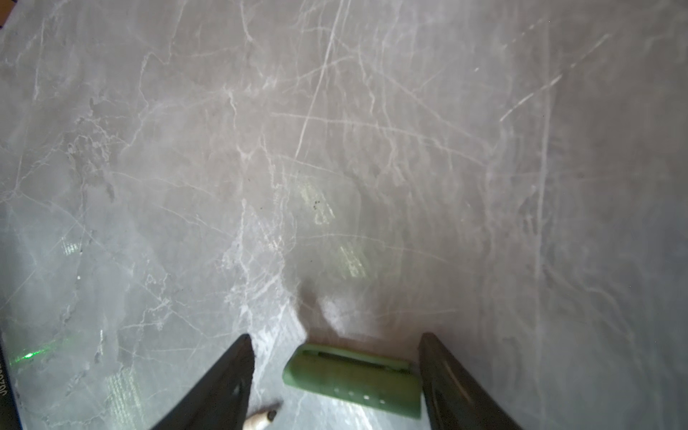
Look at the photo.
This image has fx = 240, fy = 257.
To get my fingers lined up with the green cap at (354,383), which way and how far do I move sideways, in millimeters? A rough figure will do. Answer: Estimate: 8 mm right.
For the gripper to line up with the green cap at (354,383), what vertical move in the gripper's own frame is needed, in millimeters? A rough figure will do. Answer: About 14 mm down.
